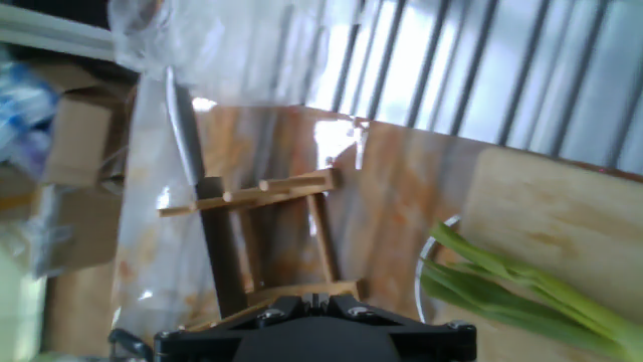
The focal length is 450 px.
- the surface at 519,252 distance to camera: 0.36 meters
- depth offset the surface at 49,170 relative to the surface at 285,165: 0.89 meters
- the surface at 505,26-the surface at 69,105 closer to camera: The surface at 505,26
